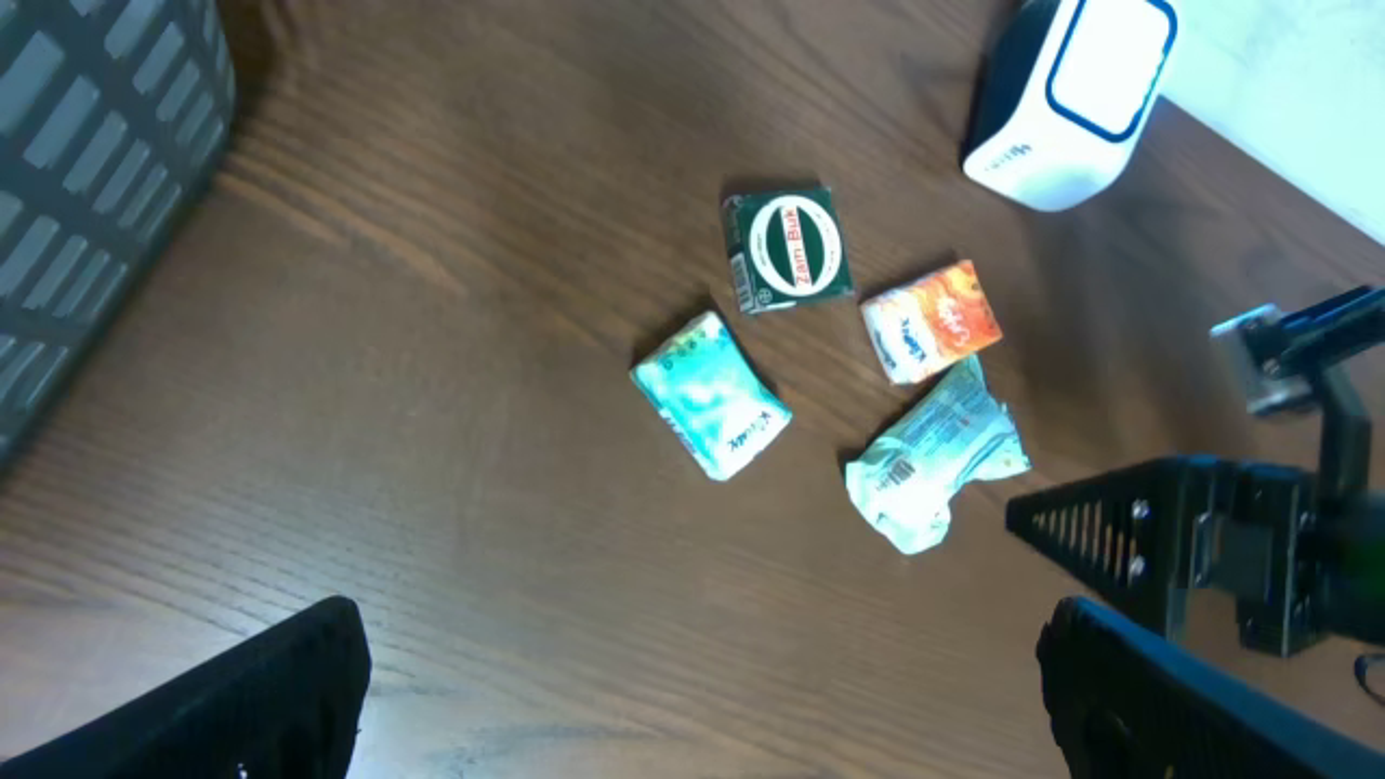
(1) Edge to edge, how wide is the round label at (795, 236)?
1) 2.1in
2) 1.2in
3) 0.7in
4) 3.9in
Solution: 1
